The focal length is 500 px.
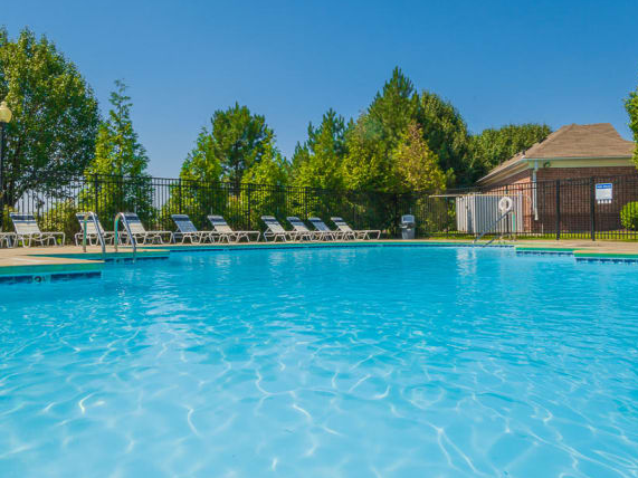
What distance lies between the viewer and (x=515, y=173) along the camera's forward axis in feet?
84.6

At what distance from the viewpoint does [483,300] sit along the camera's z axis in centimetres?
634

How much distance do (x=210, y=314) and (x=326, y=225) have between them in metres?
14.0

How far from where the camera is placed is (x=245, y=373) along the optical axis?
348 centimetres

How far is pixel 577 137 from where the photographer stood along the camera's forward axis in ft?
82.5

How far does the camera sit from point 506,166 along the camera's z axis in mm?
26703

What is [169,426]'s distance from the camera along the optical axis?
8.59 feet

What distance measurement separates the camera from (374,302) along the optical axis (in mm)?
6336

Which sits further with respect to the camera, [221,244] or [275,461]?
[221,244]

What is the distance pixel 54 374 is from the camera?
347 centimetres

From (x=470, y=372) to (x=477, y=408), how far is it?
2.20 feet

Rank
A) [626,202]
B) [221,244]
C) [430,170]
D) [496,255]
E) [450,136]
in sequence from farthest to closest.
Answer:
1. [450,136]
2. [430,170]
3. [626,202]
4. [221,244]
5. [496,255]

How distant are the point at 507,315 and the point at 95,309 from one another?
4621mm

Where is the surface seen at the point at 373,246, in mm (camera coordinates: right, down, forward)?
(1836, 214, 16621)

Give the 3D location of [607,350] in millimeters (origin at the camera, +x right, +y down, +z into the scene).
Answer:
(2265, 865, 3938)

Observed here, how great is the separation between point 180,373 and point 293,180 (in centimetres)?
1850

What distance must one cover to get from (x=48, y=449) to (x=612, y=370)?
3.40m

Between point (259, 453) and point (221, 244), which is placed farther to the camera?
point (221, 244)

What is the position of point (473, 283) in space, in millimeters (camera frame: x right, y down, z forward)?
(2463, 689, 7978)

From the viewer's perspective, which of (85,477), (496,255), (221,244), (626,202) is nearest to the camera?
(85,477)

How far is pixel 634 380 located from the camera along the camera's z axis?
3202 mm

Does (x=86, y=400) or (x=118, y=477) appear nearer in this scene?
(x=118, y=477)

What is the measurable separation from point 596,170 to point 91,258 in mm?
21780
